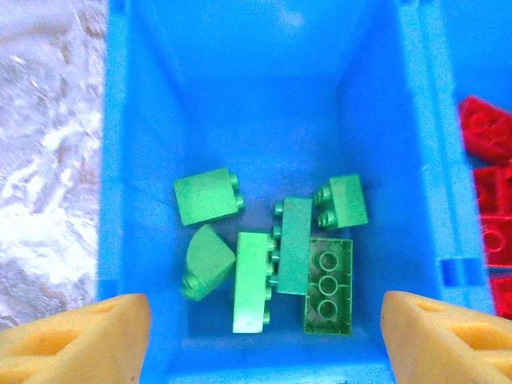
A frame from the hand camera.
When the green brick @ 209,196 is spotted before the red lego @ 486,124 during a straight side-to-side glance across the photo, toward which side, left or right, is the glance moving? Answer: Right
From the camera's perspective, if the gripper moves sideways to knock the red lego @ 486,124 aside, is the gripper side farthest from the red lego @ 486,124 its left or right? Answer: Left
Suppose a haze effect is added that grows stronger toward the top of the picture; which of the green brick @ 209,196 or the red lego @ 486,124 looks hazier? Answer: The red lego
